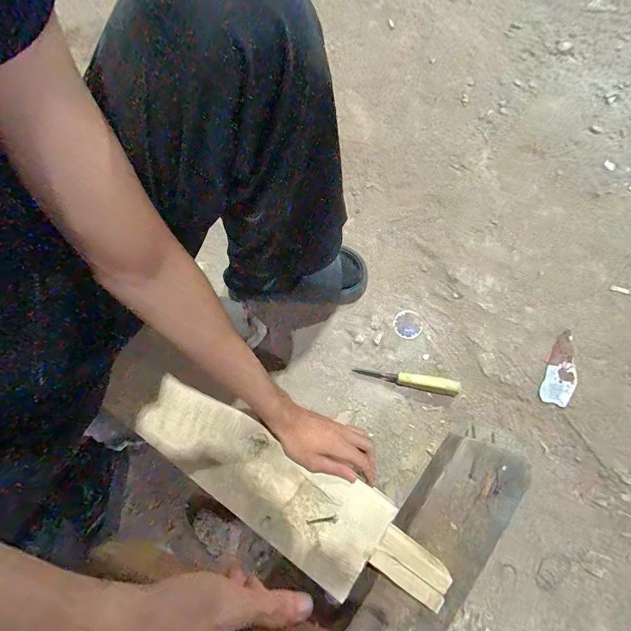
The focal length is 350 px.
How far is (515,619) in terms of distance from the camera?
0.560 metres

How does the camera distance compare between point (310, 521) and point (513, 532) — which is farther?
point (513, 532)

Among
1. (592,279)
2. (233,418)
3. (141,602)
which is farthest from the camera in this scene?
(592,279)

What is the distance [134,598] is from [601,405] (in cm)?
73.1

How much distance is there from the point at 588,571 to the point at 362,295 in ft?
1.919

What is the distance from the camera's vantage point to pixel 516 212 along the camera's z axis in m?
0.696

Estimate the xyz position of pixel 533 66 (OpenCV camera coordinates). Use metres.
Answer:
(0.497, -0.568, 0.805)

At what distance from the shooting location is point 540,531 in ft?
1.931

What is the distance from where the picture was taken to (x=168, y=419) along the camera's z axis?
0.513 metres

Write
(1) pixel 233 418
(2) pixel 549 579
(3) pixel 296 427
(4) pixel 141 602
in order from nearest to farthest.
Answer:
(4) pixel 141 602 < (3) pixel 296 427 < (1) pixel 233 418 < (2) pixel 549 579

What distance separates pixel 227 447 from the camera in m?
0.509

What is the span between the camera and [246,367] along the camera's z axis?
0.422m

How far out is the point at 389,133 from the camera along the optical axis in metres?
0.753

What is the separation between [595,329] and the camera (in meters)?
0.650

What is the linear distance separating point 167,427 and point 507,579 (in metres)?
0.593

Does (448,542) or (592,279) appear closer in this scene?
(448,542)

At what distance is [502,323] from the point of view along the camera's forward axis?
2.152ft

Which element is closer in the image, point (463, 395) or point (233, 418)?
point (233, 418)

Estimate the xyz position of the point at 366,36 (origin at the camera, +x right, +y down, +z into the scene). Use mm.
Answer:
(124, -678, 859)

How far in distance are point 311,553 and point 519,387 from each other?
17.49 inches

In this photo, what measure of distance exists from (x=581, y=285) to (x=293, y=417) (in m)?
0.601

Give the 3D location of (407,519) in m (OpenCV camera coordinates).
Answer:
(0.138, 0.306, 0.530)

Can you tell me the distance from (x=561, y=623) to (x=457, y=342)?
1.516 feet
